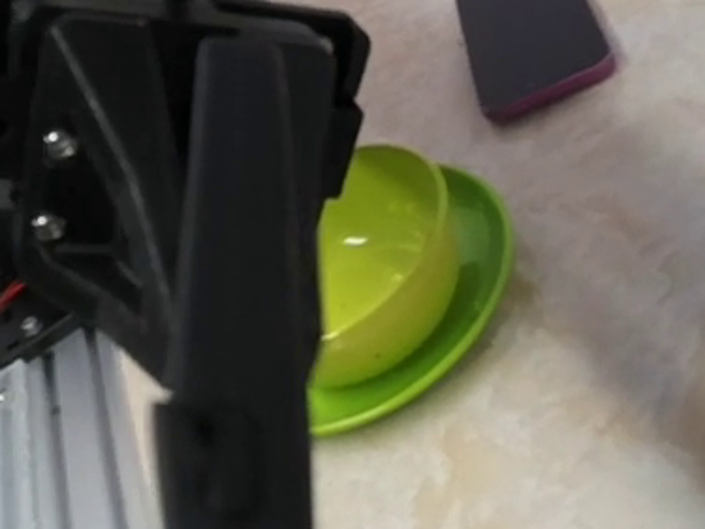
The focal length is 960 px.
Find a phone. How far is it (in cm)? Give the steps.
Location: (538, 48)
Opposite edges: (470, 59), (591, 6)
Span in the image = √((591 − 470)² + (59 − 6)²) = 132 px
Actual span ≈ 7.0 cm
Depth = focal length × actual span ÷ span in the image = 960 × 7.0 ÷ 132 = 50.9 cm
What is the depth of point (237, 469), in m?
0.067
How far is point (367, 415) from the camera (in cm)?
35.2
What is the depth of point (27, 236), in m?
0.209
